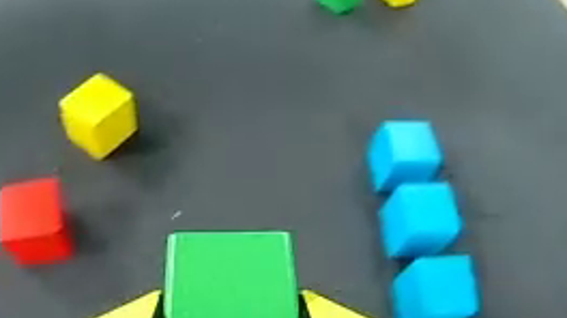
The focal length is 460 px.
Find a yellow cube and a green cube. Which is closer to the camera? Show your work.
Yellow cube: at (97, 110), depth ≈ 23.9 cm
Green cube: at (230, 308), depth ≈ 9.0 cm
Compare the depths: 9.0 < 23.9
Answer: green cube
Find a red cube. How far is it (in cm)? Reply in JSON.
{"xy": [31, 218], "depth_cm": 19.3}
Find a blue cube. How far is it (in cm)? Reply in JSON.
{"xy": [402, 153], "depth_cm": 23.9}
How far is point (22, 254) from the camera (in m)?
0.20
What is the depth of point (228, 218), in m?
0.24
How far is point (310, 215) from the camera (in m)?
0.24
